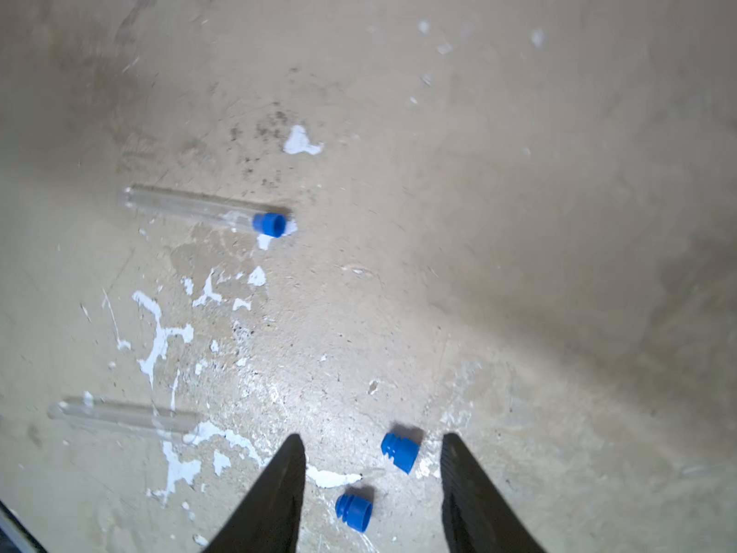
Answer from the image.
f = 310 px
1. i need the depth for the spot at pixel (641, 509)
Its depth is about 15.5 cm.
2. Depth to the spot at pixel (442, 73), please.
Roughly 20.0 cm.
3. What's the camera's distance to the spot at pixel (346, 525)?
It's about 19.7 cm away.
